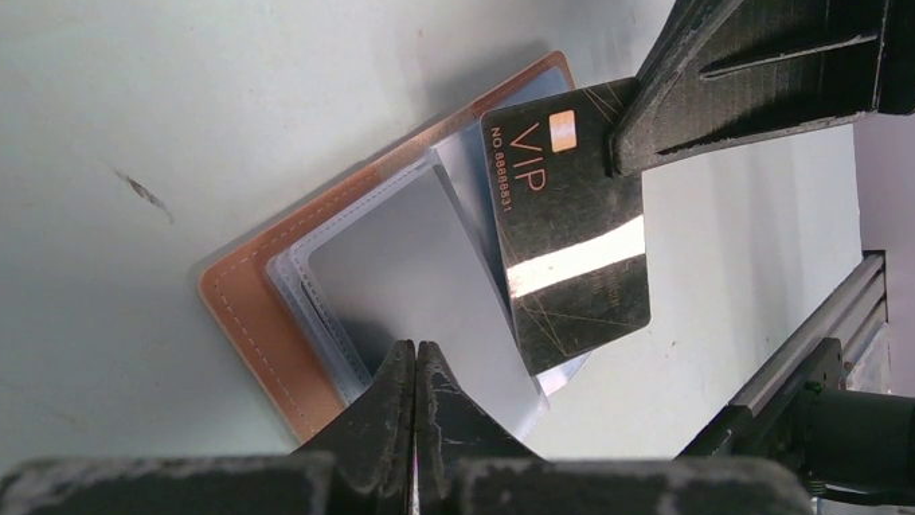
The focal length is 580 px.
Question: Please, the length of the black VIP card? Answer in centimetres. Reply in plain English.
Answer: The estimated length of the black VIP card is 8 cm.

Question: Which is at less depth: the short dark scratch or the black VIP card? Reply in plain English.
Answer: For the short dark scratch versus the black VIP card, closer to the camera is the short dark scratch.

